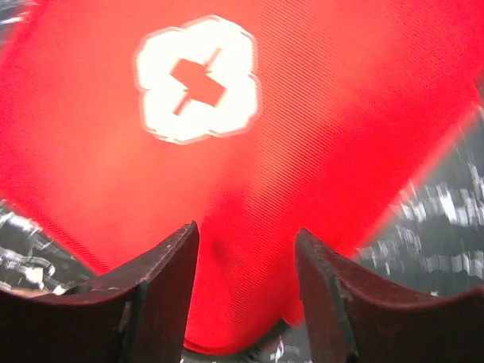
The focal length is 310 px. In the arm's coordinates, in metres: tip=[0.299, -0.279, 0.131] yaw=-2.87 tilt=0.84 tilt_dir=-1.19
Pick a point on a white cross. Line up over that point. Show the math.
White cross: at (197, 78)
Going straight down, the gripper lands at: (249, 226)
Gap right in the image ≈ -0.028 m
Gap up in the image ≈ 0.078 m
Image right, in the arm's axes = (cos(yaw), sin(yaw)) = (cos(-2.87), sin(-2.87)) = (-0.963, -0.268)
Image up, in the arm's axes = (-sin(yaw), cos(yaw)) = (0.268, -0.963)
Move = gap right × image right + gap up × image up = -0.028 × (-0.963, -0.268) + 0.078 × (0.268, -0.963) = (0.048, -0.068) m
Target = tip + move = (0.299, -0.279) + (0.048, -0.068) = (0.347, -0.347) m
Distance to move = √(0.048² + (-0.068)²) = 0.083 m
Already lined up (within 0.02 m)? 0.083 ≥ 0.02, so no
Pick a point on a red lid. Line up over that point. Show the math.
Red lid: at (334, 119)
Going straight down, the gripper lands at: (249, 226)
Gap right in the image ≈ 0.043 m
Gap up in the image ≈ 0.057 m
Image right, in the arm's axes = (cos(yaw), sin(yaw)) = (cos(-2.87), sin(-2.87)) = (-0.963, -0.268)
Image up, in the arm's axes = (-sin(yaw), cos(yaw)) = (0.268, -0.963)
Move = gap right × image right + gap up × image up = 0.043 × (-0.963, -0.268) + 0.057 × (0.268, -0.963) = (-0.026, -0.066) m
Target = tip + move = (0.299, -0.279) + (-0.026, -0.066) = (0.273, -0.345) m
Distance to move = √((-0.026)² + (-0.066)²) = 0.071 m
Already lined up (within 0.02 m)? 0.071 ≥ 0.02, so no
